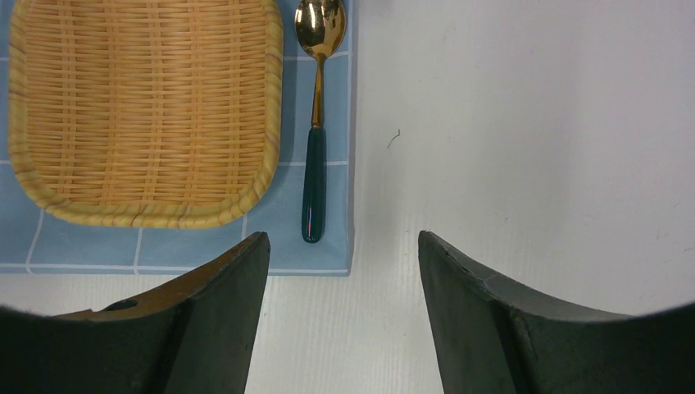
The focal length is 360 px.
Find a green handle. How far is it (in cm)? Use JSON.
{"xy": [315, 171], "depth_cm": 26.3}
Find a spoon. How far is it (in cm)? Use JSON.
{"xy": [322, 33], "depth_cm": 25.3}
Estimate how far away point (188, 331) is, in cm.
7.3
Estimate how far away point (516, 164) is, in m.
0.269
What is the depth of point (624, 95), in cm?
26.6
